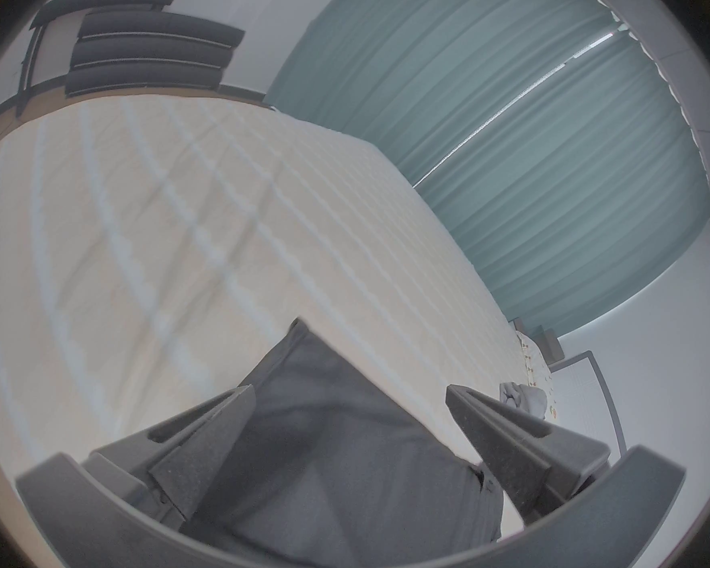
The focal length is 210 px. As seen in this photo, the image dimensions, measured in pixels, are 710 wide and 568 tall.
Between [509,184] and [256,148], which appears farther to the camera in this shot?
[509,184]

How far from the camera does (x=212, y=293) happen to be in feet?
0.55

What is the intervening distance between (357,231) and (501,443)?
37.8cm

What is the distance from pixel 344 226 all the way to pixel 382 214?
196mm

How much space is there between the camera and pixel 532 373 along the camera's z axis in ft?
2.92

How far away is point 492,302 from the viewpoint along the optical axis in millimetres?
1006

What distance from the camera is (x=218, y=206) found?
0.701ft

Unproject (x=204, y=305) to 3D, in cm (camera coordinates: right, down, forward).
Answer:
(-13.3, 1.8, 15.8)

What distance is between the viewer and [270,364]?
6.67 inches

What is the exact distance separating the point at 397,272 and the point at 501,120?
136.1 cm

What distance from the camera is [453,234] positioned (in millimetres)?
1384

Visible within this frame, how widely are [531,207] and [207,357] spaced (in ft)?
5.55

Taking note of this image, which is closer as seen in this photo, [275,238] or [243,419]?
[243,419]

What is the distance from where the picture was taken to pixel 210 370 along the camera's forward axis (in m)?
0.14

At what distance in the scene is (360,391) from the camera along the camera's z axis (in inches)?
8.30

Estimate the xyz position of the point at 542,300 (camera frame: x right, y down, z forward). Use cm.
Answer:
(150.2, 11.9, 132.8)

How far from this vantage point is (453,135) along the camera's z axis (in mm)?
1074

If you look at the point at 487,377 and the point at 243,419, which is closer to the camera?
the point at 243,419

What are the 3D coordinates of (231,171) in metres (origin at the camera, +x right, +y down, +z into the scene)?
(-0.179, -0.166, 0.255)

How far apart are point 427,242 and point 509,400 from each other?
0.56 metres

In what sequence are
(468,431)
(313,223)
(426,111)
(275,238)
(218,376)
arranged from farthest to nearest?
(426,111), (313,223), (275,238), (218,376), (468,431)

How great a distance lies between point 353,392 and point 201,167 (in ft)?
1.13

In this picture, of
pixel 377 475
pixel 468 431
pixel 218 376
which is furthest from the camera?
pixel 377 475
